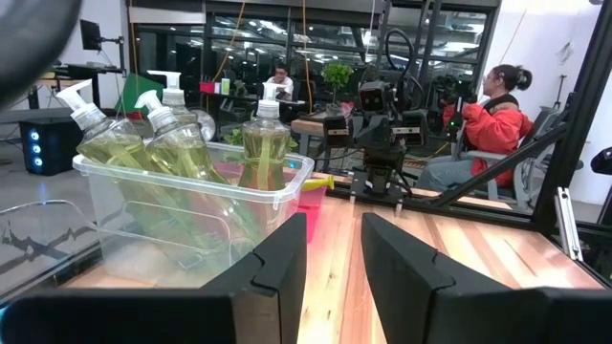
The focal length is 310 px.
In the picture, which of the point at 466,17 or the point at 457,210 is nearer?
the point at 457,210

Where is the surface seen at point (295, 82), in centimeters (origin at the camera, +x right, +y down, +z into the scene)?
(-17.8, -135.1, 452.5)

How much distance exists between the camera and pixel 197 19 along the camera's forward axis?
4882 millimetres

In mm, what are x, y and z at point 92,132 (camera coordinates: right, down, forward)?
(-230, -45, 326)

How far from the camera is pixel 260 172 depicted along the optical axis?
41.3 centimetres

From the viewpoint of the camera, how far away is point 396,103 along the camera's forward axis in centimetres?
61.8

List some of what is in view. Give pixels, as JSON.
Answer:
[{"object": "table", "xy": [440, 242]}]

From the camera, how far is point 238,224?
32.1 cm

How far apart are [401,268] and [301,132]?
6.698 feet

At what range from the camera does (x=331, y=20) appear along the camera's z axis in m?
4.501

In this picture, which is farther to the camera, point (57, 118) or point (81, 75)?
point (81, 75)

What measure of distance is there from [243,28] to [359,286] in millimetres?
5084

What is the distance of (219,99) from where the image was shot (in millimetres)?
4640

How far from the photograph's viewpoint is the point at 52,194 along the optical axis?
2.572 meters

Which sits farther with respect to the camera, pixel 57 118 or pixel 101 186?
pixel 57 118

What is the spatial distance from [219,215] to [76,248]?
0.218m

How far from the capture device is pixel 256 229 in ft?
1.054

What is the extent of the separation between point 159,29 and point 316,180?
5658 millimetres
